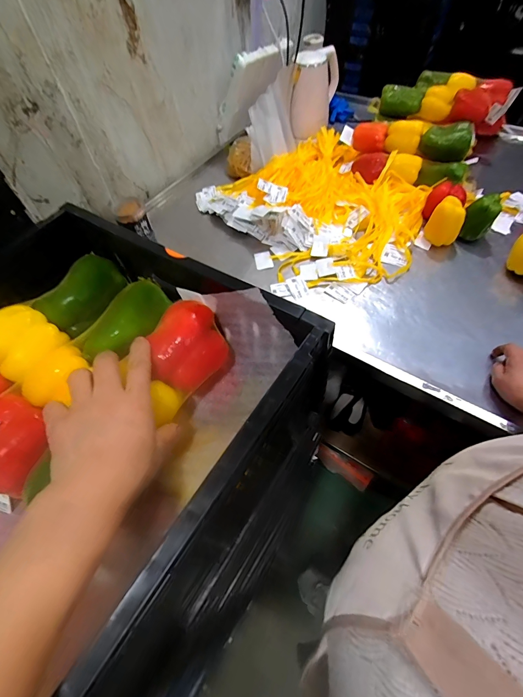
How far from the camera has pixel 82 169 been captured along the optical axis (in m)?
0.828

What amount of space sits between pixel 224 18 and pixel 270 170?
43.9 centimetres

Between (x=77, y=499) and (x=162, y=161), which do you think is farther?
(x=162, y=161)

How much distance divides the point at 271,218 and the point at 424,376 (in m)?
0.516

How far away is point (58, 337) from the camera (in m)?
0.410

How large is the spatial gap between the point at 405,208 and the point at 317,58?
1.810 ft

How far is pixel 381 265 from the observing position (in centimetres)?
80.2

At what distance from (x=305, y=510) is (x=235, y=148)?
122.3cm

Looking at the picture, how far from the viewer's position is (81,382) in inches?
11.73

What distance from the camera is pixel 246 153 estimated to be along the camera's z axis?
999 mm

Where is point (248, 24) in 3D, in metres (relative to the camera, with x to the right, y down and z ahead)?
(-0.038, -0.966, 0.998)

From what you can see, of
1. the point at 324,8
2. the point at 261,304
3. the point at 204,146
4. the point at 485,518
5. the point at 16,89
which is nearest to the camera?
the point at 485,518

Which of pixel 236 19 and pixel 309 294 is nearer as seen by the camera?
pixel 309 294

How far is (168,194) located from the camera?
3.411 ft

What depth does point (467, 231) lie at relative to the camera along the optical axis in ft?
2.690

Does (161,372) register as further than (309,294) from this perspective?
No

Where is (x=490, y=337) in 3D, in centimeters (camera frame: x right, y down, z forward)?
(46.7, -2.3, 68.2)

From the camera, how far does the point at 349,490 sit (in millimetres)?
1260

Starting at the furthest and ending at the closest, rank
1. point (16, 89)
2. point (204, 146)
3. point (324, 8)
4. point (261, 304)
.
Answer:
point (324, 8) → point (204, 146) → point (16, 89) → point (261, 304)

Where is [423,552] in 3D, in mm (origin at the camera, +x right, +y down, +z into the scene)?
(105, 132, 216)

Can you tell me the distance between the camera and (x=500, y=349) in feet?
2.084

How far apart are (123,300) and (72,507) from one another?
25.0cm

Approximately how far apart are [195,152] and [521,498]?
119.2cm
